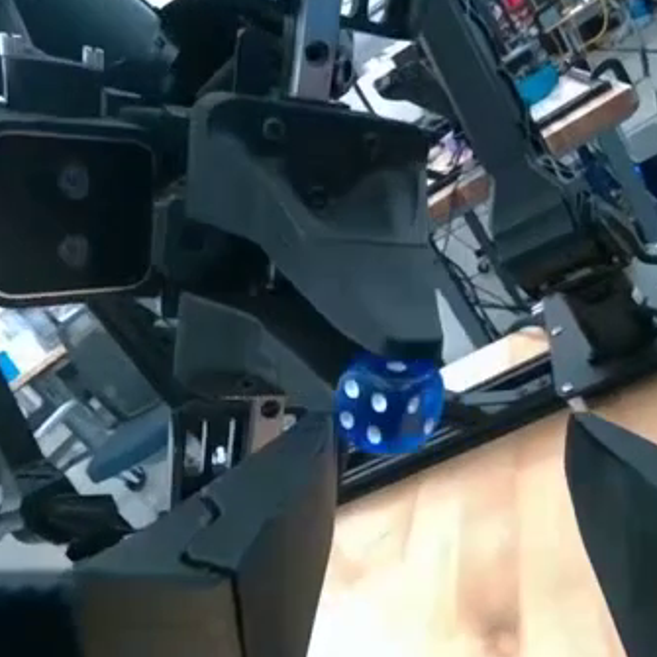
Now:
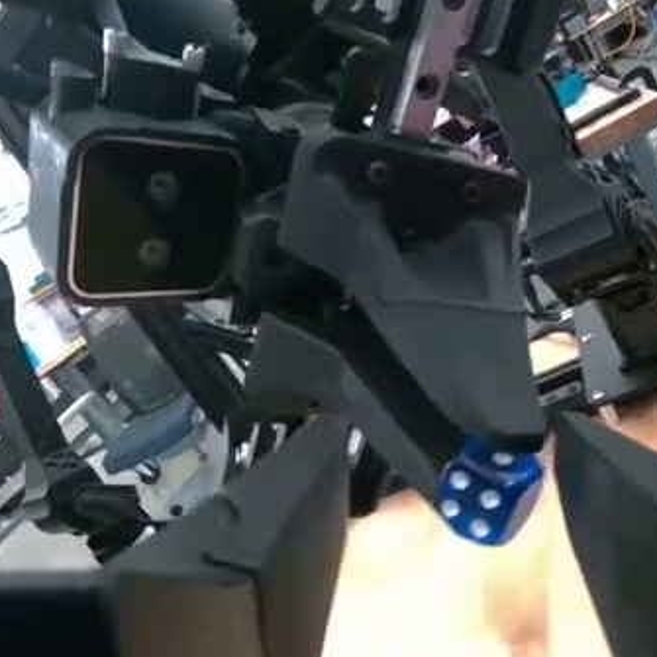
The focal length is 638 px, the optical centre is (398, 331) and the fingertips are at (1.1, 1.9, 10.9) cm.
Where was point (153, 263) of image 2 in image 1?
[74, 261]
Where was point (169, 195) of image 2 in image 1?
[82, 190]
